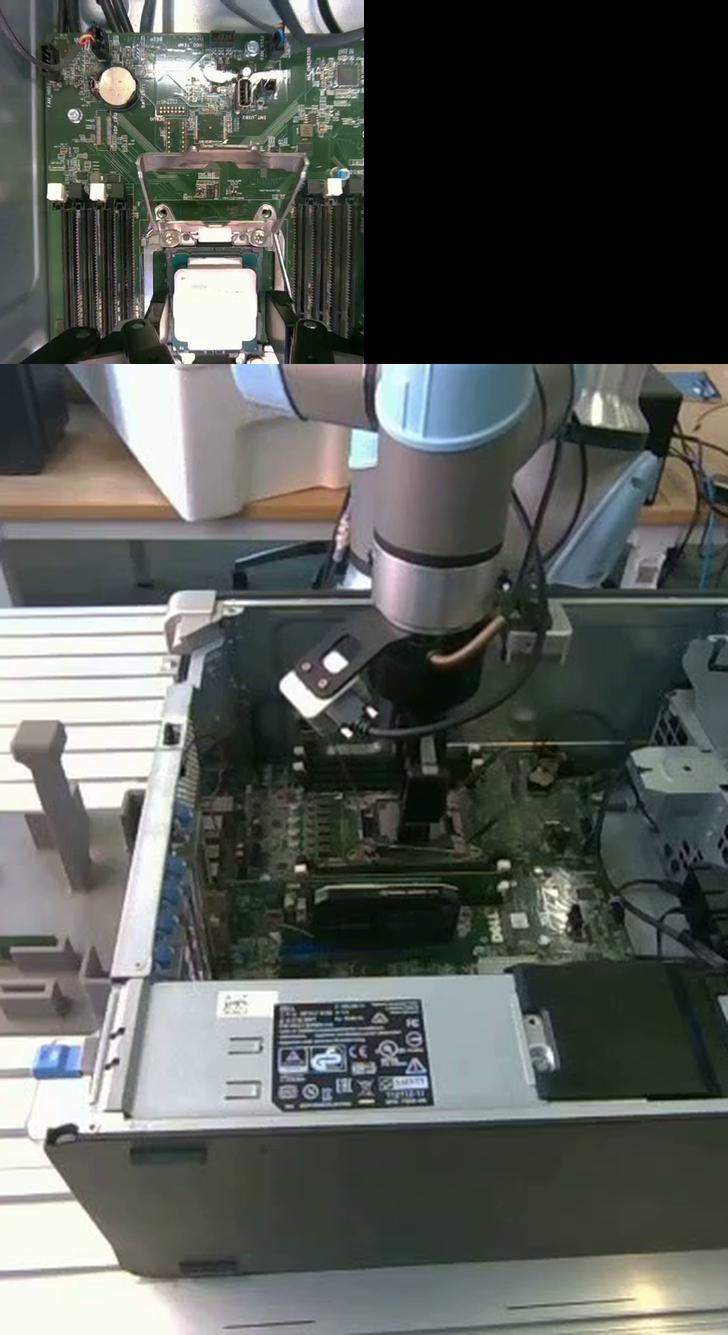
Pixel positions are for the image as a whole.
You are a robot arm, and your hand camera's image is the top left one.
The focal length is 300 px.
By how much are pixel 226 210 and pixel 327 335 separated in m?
0.080

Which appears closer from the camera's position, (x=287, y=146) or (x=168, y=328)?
(x=168, y=328)

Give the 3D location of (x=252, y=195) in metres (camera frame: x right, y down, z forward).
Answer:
(0.039, 0.007, 0.162)

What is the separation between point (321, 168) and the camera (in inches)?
6.30

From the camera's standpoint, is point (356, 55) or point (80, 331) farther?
point (356, 55)

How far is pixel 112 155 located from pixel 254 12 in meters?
0.117

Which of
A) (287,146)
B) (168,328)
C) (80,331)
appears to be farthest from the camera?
(287,146)

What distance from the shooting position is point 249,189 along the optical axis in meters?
0.162

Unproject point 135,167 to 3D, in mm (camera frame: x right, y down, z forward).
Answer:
(-25, -8, 166)

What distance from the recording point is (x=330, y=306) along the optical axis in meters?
0.159

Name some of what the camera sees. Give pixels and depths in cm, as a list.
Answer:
- motherboard (209, 99): 16.3 cm
- open socket (209, 236): 15.8 cm

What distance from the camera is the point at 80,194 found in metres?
0.150

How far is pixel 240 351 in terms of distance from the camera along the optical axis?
15.8 centimetres

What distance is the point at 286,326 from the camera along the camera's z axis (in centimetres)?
10.7

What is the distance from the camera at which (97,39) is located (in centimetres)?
14.9

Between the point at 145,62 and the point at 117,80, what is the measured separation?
19 mm

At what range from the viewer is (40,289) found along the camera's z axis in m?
0.164

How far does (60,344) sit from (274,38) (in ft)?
0.516
